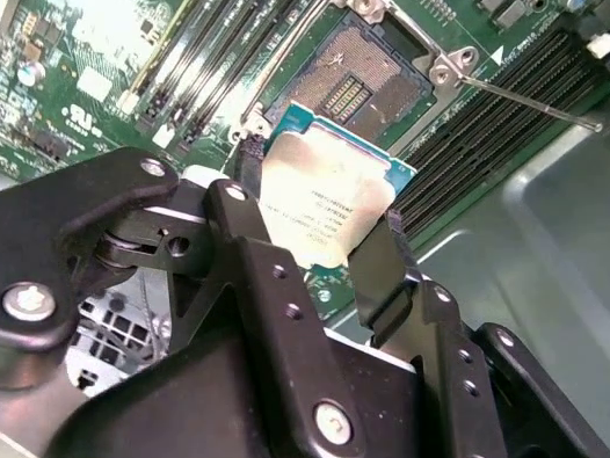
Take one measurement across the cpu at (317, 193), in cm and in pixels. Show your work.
Physical size ~ 4.3 cm
Opposite edges: (263, 161), (373, 227)
Size in pixels = sqrt((373 - 263)**2 + (227 - 161)**2) = 128 px
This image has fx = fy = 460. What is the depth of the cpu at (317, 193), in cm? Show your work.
Depth = focal length * physical size / size in pixels = 460 * 4.3 / 128 = 15.5 cm
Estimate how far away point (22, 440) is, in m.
0.056
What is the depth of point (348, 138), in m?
0.141
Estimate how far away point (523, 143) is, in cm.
22.0
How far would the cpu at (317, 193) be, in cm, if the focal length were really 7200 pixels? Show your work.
Depth = focal length * physical size / size in pixels = 7200 * 4.3 / 128 = 241.9 cm
